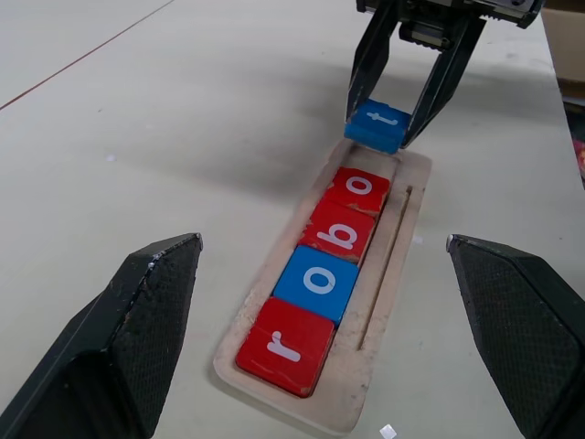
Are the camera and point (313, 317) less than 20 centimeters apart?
yes
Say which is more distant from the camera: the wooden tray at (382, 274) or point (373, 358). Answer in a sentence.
Comparing the wooden tray at (382, 274) with point (373, 358), the object at greater depth is the wooden tray at (382, 274).
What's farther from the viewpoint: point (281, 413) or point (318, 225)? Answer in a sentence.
Of point (281, 413) and point (318, 225), the one with the larger depth is point (318, 225).
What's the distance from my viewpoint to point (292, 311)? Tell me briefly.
The camera is separated from point (292, 311) by 14.9 centimeters.
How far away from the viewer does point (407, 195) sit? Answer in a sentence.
The estimated depth of point (407, 195) from the camera is 20.6 centimeters.
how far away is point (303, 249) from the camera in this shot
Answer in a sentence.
Judging by eye, point (303, 249) is 17.0 centimeters from the camera.
